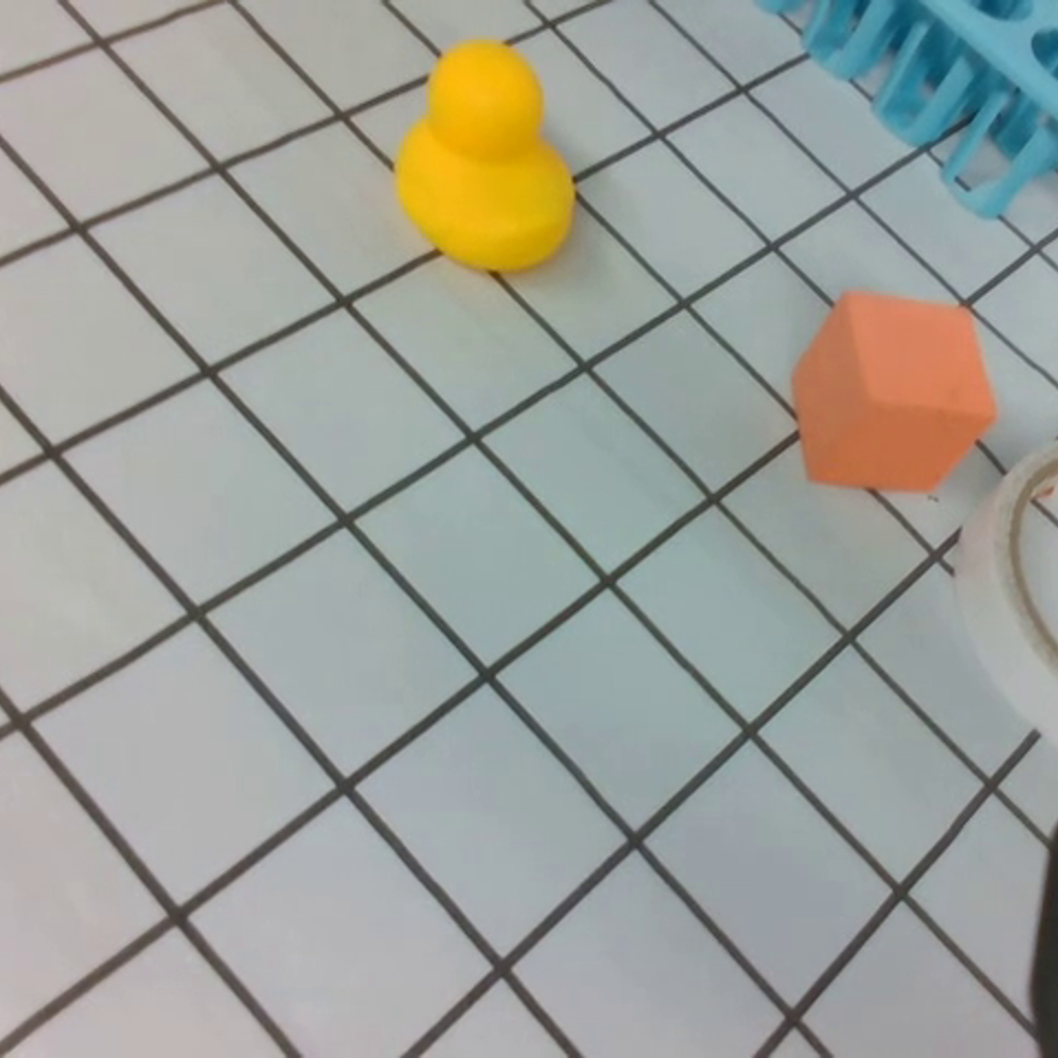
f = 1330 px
> width of the yellow duck? Report lengths in centimeters.
Something like 3.9 cm.
> Does the orange cube fit in 2.9 cm of space side to side?
no
> how far the yellow duck at (486, 188) from the orange cube at (891, 386)
Report lengths in centimeters.
~11.4 cm
> How far off is the yellow duck from whoever took this picture? Report lengths in centimeters.
That's 33.9 cm.
